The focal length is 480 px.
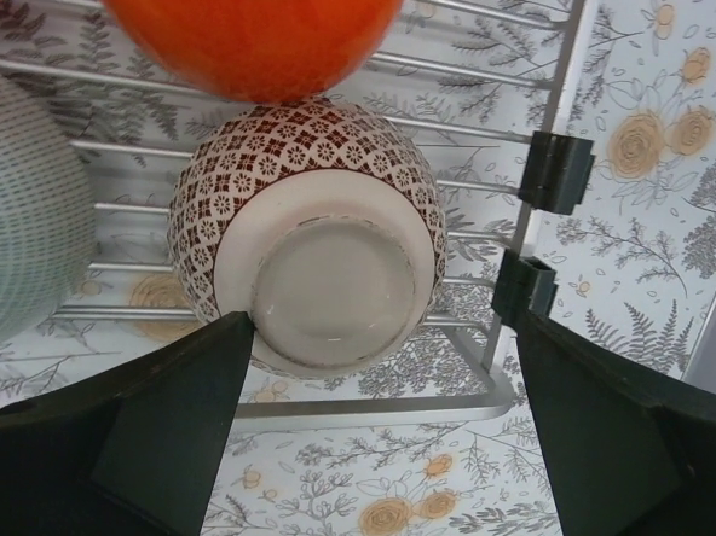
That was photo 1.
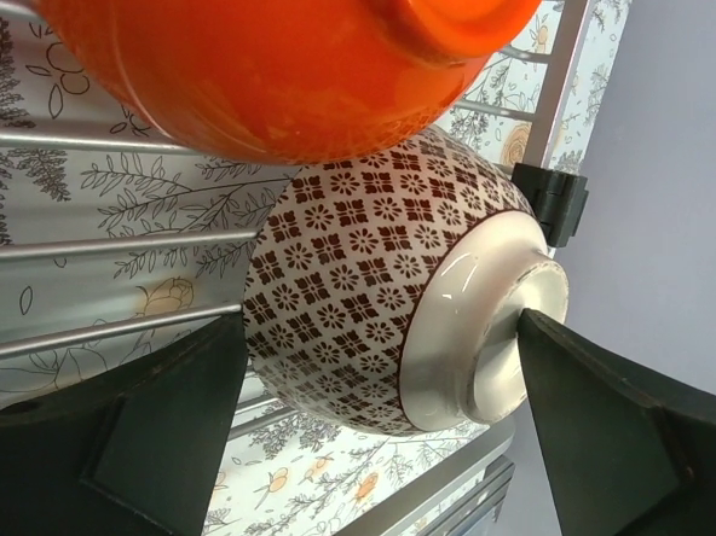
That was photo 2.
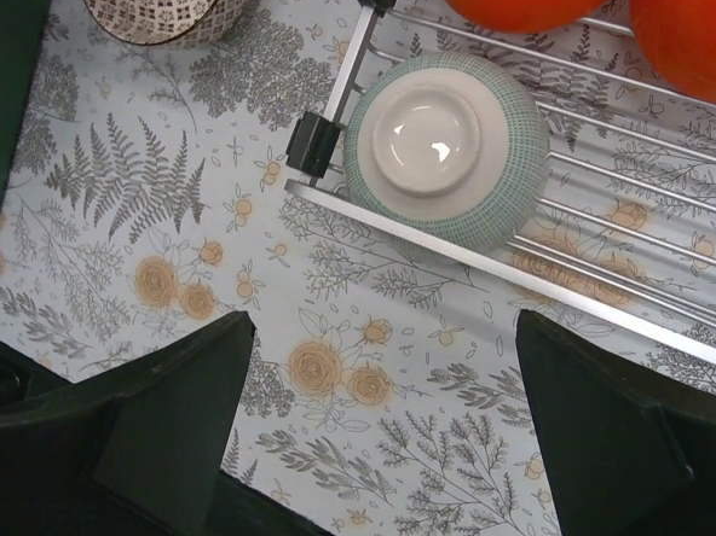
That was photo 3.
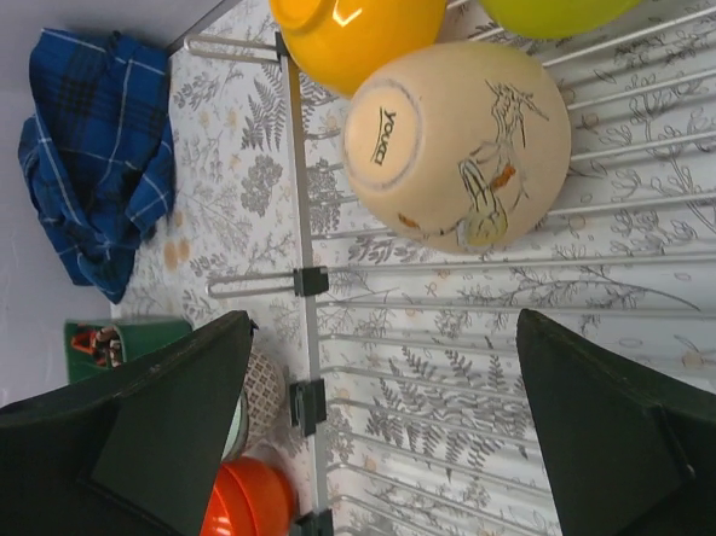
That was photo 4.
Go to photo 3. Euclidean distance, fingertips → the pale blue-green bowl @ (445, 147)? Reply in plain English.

91 millimeters in a straight line.

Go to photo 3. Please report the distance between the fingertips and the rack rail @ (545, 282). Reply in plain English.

About 87 millimeters.

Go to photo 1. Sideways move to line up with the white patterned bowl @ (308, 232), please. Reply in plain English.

I'd say 22 millimeters left.

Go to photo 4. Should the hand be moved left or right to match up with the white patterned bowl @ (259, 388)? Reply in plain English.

That's left.

